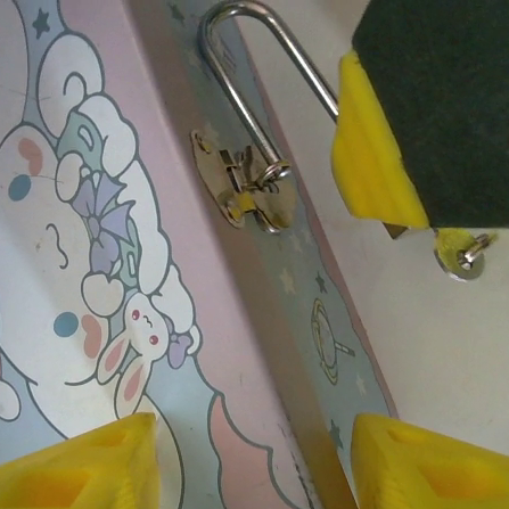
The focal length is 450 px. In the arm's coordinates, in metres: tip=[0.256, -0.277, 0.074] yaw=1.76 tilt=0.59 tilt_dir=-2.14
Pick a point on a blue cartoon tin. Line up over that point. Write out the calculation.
Blue cartoon tin: at (47, 228)
Going straight down, the gripper lands at: (259, 439)
Offset right in the image ≈ -0.047 m
Offset up in the image ≈ 0.046 m
Image right, in the arm's axes = (cos(yaw), sin(yaw)) = (cos(1.76), sin(1.76)) = (-0.188, 0.982)
Image up, in the arm's axes = (-sin(yaw), cos(yaw)) = (-0.982, -0.188)
Move = offset right × image right + offset up × image up = -0.047 × (-0.188, 0.982) + 0.046 × (-0.982, -0.188) = (-0.036, -0.055) m
New position = tip + move = (0.256, -0.277) + (-0.036, -0.055) = (0.220, -0.332) m
Distance to move = √((-0.036)² + (-0.055)²) = 0.066 m
Lined up already (within 0.02 m)? 0.066 ≥ 0.02, so no
